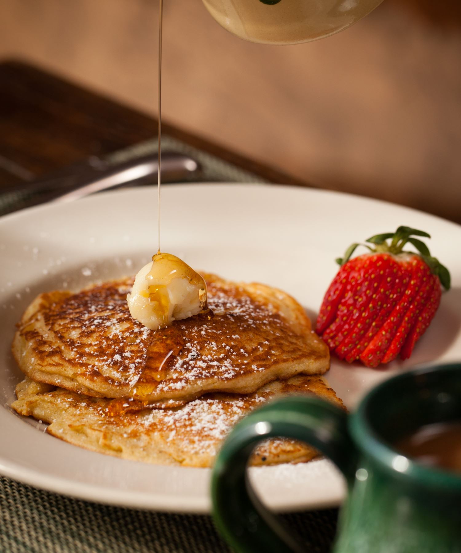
Measured from the camera, the strawberry leaf @ (x=411, y=232) is thirty-nine centimetres away.
Pixel (x=207, y=313) has a depth from the camera of thirty-eight centimetres.
The range from the camera to the melting butter @ (x=166, y=292) is thirty-six centimetres.
The distance from the camera to pixel (x=290, y=261) is forty-six centimetres.
Relative to the camera, the red strawberry @ (x=382, y=298) sits at a depth of thirty-nine centimetres.
The bottom pancake @ (x=164, y=424) appears at a camera distance of thirty-three centimetres.
In camera coordinates, pixel (x=103, y=326) has a depth of thirty-seven centimetres.
